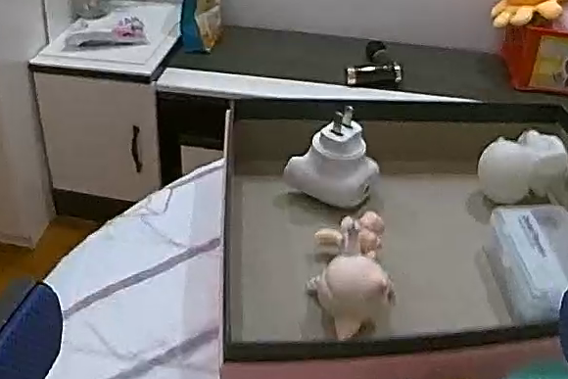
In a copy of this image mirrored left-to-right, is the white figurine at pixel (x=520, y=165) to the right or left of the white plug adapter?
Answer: left
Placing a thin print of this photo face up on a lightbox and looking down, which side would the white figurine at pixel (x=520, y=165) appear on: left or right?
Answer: right
